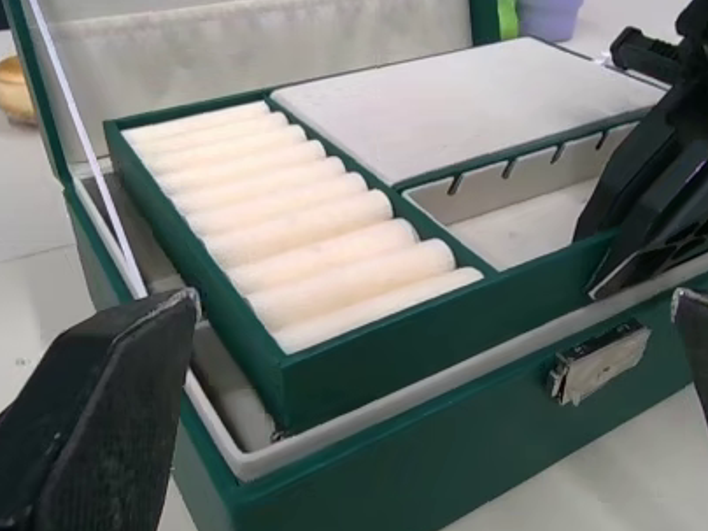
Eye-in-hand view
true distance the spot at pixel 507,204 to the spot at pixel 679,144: 0.077 metres.
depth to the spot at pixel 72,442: 0.063 metres.
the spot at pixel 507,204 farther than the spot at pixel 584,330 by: 0.054 metres.
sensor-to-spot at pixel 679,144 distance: 0.180 metres.
